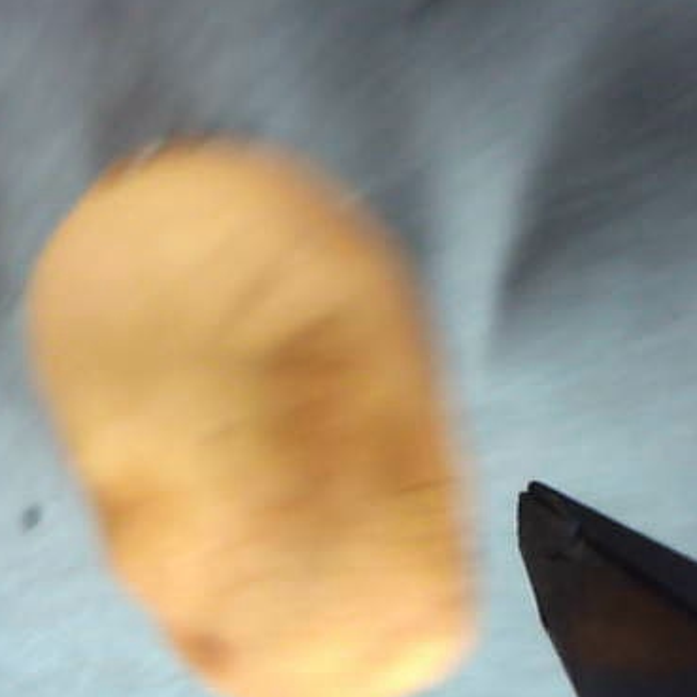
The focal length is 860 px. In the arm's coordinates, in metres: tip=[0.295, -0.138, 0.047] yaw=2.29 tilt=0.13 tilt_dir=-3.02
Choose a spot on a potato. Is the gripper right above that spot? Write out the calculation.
Potato: at (233, 357)
Going straight down, the gripper lands at: (233, 515)
Offset right in the picture ≈ -0.001 m
Offset up in the picture ≈ 0.030 m
Picture right, in the arm's axes = (cos(yaw), sin(yaw)) = (cos(2.29), sin(2.29)) = (-0.659, 0.752)
Picture up, in the arm's axes = (-sin(yaw), cos(yaw)) = (-0.752, -0.659)
Move = offset right · picture right + offset up · picture up = -0.001 · (-0.659, 0.752) + 0.030 · (-0.752, -0.659) = (-0.022, -0.021) m
Goal = tip + move = (0.295, -0.138) + (-0.022, -0.021) = (0.273, -0.159) m
Length of the move = √((-0.022)² + (-0.021)²) = 0.030 m
Lined up (within 0.02 m)? 0.030 ≥ 0.02, so no
